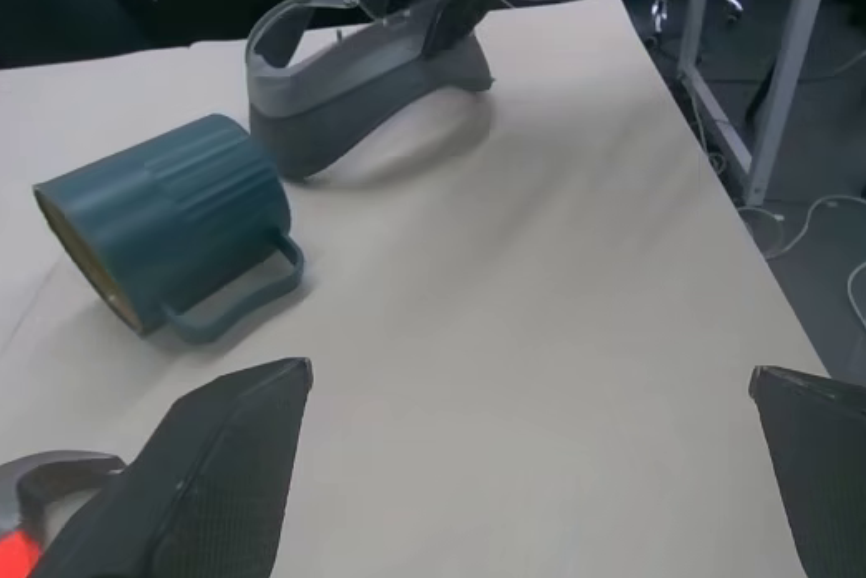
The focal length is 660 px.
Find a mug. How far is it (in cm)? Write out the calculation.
Pixel: (163, 221)
Opposite edges: (87, 277), (284, 197)
Apparent span = √((284 - 87)² + (277 - 197)²) = 213 px
Real span ≈ 10.3 cm
Depth = focal length × real span / apparent span = 660 × 10.3 / 213 = 31.9 cm
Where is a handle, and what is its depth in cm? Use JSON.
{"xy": [193, 333], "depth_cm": 31.7}
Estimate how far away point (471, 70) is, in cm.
42.1
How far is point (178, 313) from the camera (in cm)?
32.0
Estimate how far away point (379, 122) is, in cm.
40.4
